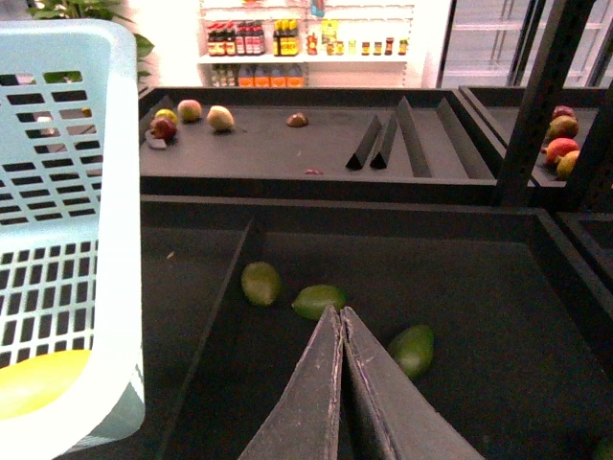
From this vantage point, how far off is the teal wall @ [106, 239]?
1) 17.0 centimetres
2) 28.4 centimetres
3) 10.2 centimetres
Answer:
1
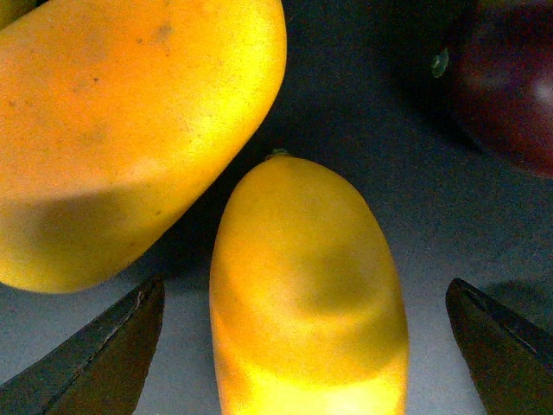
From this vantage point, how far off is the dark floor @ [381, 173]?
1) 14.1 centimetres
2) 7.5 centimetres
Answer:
1
